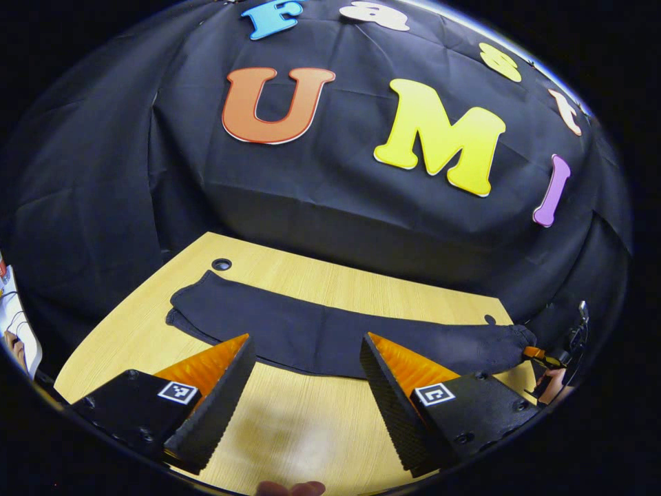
1. How far away from the viewer does the surface at column 488, row 191 sit in millimetres? Answer in JSON.
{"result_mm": 498}
2. How far back from the lens is the surface at column 252, row 292 in millimetres? Answer in JSON.
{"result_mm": 450}
3. The surface at column 204, row 211 — depth in millimetres? Answer in JSON.
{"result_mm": 624}
4. What's the z-distance of the surface at column 312, row 235 from the camera in millimetres? Answer in JSON.
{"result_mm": 626}
5. The surface at column 453, row 143 and the surface at column 206, row 176: which of them is farther from the lens? Answer in JSON.
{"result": "surface at column 206, row 176"}
6. Compute the depth of the surface at column 456, row 255 in camera coordinates. Measure in millimetres. Answer in JSON.
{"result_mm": 613}
